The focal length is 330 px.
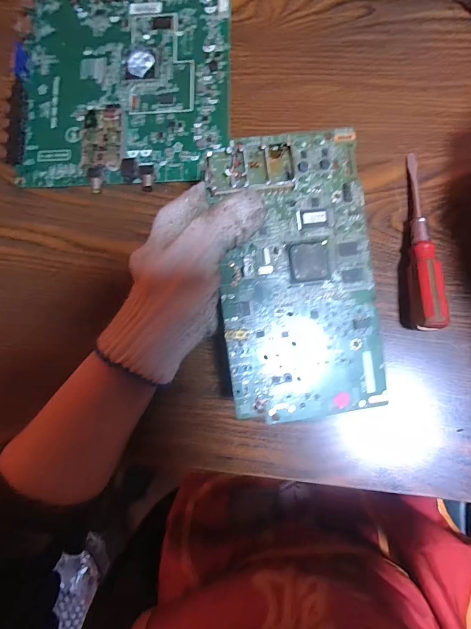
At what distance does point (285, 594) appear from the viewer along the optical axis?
0.860 ft

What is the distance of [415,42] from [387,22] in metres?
0.029

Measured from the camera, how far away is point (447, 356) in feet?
0.801

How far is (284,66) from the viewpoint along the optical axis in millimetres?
283

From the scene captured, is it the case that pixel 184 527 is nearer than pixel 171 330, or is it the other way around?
pixel 171 330

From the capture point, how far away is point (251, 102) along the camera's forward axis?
28.2 cm

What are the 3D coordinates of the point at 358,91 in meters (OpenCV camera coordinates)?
(0.104, -0.186, 0.277)

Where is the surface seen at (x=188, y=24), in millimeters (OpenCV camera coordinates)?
(-40, -248, 292)

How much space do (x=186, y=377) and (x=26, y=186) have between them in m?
0.209

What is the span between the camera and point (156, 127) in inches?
11.17

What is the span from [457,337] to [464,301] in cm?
2.9

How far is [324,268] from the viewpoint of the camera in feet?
0.714

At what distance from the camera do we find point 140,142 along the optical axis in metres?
0.282

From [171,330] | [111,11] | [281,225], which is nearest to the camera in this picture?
[171,330]

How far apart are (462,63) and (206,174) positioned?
0.243m

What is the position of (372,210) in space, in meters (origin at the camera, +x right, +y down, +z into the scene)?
(0.112, -0.083, 0.264)

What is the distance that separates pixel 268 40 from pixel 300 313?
9.52 inches

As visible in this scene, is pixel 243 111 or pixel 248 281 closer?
pixel 248 281

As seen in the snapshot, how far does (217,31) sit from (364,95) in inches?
5.38

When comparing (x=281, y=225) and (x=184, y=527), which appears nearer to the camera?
(x=281, y=225)

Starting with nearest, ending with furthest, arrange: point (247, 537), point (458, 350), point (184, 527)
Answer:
point (458, 350) → point (247, 537) → point (184, 527)

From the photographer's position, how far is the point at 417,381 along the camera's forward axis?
0.809 ft

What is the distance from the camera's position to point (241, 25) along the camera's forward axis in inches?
11.35
